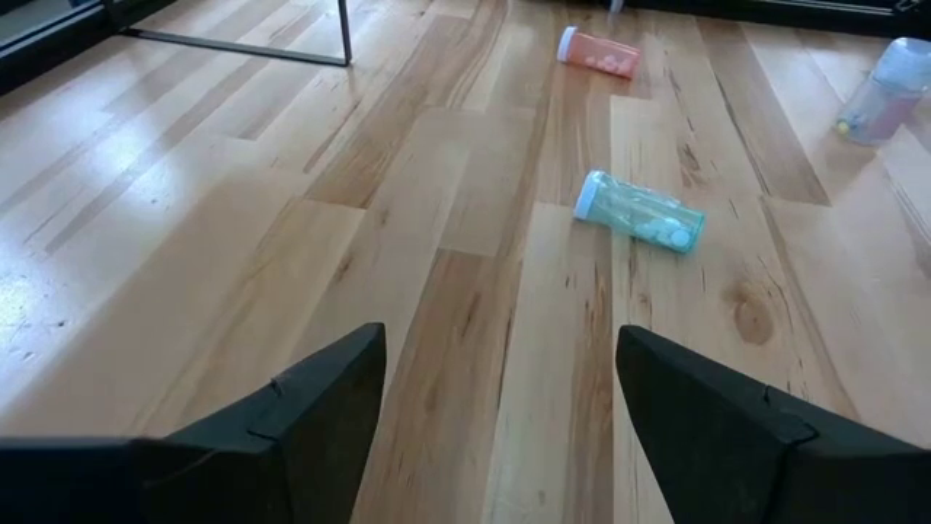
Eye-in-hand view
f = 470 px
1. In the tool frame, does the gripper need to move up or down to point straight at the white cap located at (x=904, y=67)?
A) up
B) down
A)
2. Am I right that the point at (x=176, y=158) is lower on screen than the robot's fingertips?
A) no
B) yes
A)
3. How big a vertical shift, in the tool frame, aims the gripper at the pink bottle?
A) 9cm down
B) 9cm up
B)
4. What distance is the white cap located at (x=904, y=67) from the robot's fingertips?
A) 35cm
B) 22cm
A)
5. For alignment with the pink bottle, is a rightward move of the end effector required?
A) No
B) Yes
B)
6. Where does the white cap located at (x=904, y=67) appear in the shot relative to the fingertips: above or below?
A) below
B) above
B)
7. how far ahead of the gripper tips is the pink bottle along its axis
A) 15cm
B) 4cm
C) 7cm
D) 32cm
D)
